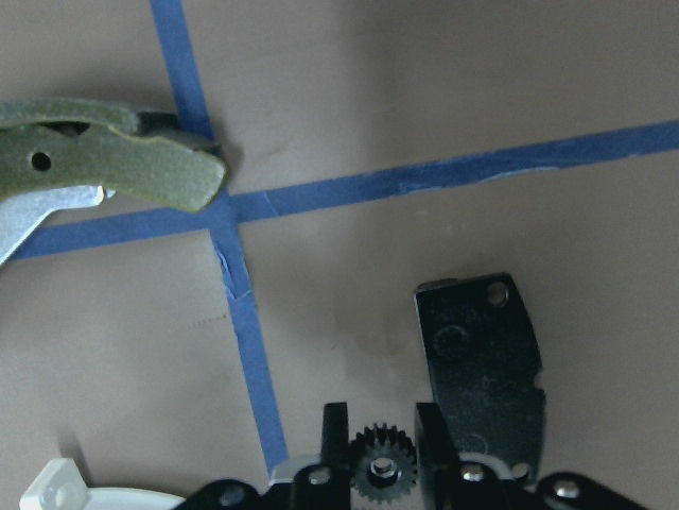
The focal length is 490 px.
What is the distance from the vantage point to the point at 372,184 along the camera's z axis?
17.3 cm

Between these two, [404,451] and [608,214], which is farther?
[608,214]

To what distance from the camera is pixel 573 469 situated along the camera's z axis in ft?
0.67

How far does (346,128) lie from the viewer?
168mm

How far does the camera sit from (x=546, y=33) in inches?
6.31

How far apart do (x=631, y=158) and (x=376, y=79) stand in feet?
0.30

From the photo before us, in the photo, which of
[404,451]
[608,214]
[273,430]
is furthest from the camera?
[273,430]

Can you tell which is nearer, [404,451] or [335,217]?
[404,451]

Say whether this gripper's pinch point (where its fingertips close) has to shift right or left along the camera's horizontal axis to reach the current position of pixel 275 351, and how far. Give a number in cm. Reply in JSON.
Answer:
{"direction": "left", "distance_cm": 3.8}

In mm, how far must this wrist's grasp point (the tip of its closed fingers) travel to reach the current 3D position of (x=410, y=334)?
42

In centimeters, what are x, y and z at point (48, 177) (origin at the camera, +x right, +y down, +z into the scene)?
(-9.1, -2.5, 15.3)

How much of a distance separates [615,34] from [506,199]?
62mm

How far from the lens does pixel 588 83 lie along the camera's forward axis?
16.4cm

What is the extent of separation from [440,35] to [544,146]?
2.03 inches

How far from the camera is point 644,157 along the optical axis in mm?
170

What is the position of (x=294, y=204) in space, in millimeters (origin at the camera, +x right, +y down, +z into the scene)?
(-17, -19, 175)

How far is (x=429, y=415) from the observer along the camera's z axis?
146 mm

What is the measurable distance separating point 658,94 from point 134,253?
0.19 meters

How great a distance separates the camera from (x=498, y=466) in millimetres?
190

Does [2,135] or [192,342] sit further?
[192,342]

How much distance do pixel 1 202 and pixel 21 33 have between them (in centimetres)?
5.6

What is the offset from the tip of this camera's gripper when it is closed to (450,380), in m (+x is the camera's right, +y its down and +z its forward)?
(0.027, -0.012, 0.021)

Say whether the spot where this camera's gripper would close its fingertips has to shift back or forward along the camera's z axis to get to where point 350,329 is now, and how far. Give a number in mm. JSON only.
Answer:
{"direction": "forward", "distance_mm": 27}

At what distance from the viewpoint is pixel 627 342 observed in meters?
0.19

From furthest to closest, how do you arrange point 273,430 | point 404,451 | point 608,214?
point 273,430 → point 608,214 → point 404,451

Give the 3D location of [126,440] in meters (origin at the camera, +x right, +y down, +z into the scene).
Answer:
(-0.088, 0.075, 0.200)

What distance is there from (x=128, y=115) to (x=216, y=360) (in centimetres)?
9.6
